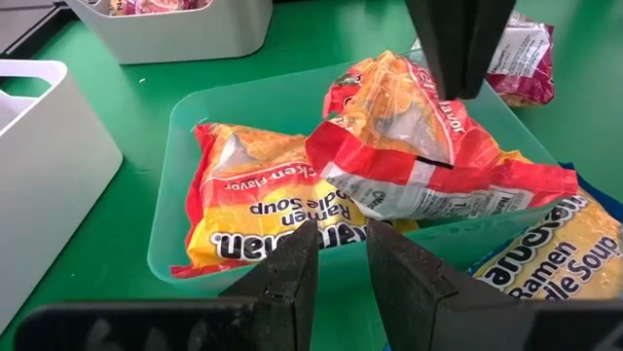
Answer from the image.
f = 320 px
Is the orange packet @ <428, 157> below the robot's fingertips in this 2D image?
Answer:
no
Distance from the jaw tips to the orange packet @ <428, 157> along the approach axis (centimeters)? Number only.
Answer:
2.2
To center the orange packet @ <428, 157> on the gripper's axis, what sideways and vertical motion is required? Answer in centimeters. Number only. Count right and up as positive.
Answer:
[+3.5, +2.1]
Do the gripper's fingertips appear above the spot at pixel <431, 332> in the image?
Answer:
yes
